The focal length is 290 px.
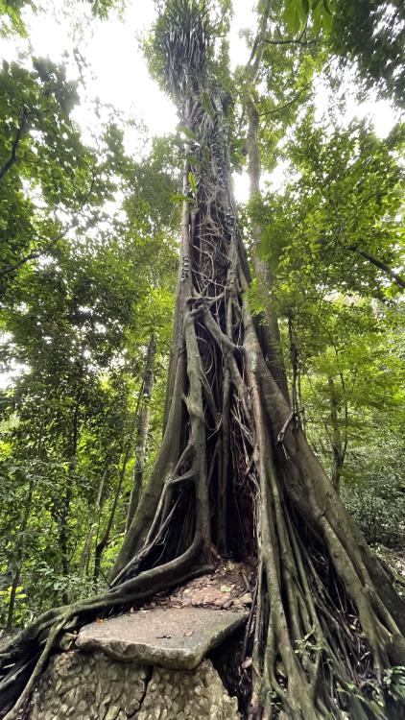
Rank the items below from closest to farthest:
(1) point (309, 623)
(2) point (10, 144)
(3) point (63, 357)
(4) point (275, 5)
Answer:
(1) point (309, 623) < (2) point (10, 144) < (3) point (63, 357) < (4) point (275, 5)

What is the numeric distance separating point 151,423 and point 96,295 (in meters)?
2.73

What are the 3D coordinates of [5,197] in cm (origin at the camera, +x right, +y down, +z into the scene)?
(-179, -148, 267)

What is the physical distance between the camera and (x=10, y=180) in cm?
278

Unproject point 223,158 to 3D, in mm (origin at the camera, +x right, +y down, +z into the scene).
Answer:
(347, -3385, 4957)

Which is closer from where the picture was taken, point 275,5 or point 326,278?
point 326,278

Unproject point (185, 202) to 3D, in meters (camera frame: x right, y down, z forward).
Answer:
(-0.26, -2.44, 4.54)

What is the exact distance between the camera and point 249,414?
285 cm

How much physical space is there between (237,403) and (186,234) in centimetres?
268

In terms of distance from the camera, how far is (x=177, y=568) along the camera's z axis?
2219 mm

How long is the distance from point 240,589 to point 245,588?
3 cm

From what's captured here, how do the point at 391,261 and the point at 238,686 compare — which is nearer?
the point at 238,686

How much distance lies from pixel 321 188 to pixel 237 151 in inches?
164

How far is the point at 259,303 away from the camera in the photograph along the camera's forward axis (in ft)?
9.62

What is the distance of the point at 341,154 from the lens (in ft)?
8.47

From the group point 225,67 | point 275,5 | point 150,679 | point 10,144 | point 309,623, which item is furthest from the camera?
point 225,67

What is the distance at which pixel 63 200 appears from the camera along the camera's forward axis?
3.17 meters

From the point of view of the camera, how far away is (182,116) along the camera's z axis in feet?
18.2

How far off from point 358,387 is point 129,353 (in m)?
3.22

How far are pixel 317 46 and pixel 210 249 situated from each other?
10.1ft

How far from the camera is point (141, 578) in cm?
205

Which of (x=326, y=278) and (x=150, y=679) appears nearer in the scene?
(x=150, y=679)

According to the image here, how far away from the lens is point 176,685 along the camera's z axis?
1.33m
